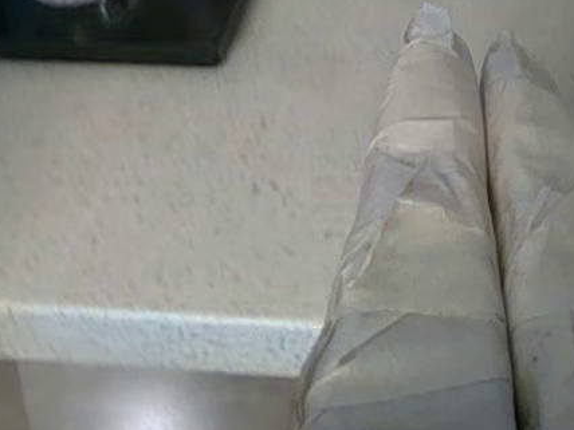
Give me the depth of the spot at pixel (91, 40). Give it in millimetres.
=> 455
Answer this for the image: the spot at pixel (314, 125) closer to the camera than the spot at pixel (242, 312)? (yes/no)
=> no
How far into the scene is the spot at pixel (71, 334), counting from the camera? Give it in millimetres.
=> 359
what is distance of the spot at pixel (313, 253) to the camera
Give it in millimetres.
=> 353
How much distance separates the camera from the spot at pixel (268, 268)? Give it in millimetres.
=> 352
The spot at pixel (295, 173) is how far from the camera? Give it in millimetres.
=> 382
